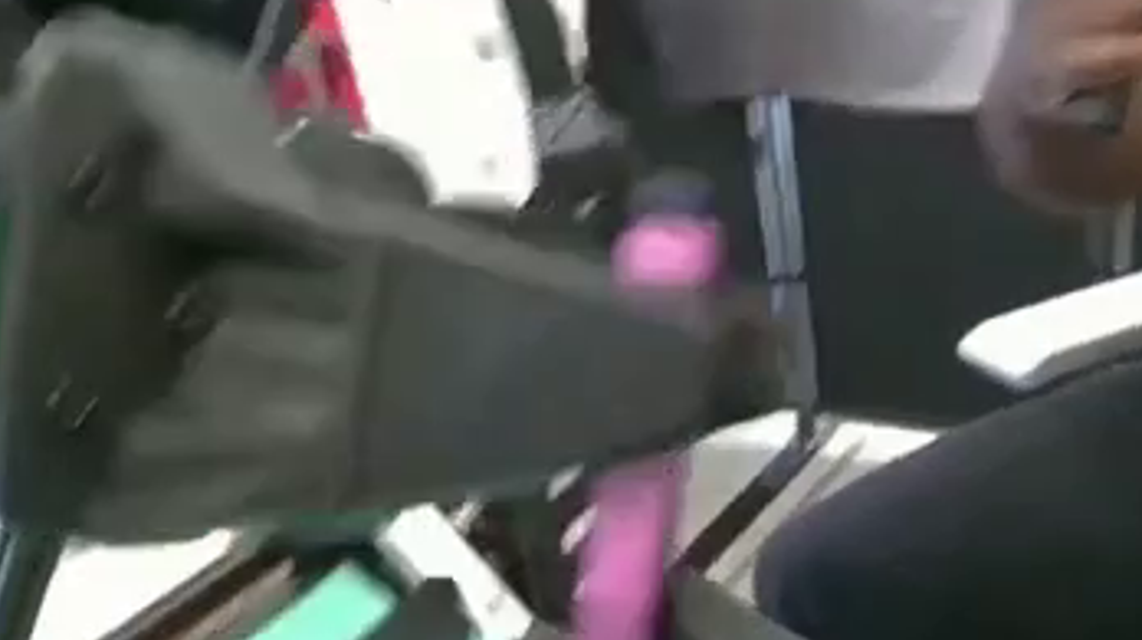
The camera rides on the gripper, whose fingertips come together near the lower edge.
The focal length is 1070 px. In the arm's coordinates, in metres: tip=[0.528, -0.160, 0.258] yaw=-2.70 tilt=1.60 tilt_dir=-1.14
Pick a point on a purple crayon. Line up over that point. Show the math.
Purple crayon: at (602, 602)
Going straight down, the gripper lands at: (561, 635)
Error right in the picture ≈ 0.005 m
Error up in the picture ≈ -0.001 m
Picture right, in the arm's axes = (cos(yaw), sin(yaw)) = (cos(-2.70), sin(-2.70)) = (-0.904, -0.427)
Picture up, in the arm's axes = (-sin(yaw), cos(yaw)) = (0.427, -0.904)
Move = error right * picture right + error up * picture up = 0.005 * (-0.904, -0.427) + (-0.001) * (0.427, -0.904) = (-0.005, -0.001) m
New position = tip + move = (0.528, -0.160) + (-0.005, -0.001) = (0.523, -0.161) m
Distance to move = sqrt((-0.005)^2 + (-0.001)^2) = 0.005 m
Lined up before moving (within 0.02 m)? 0.005 < 0.02, so yes
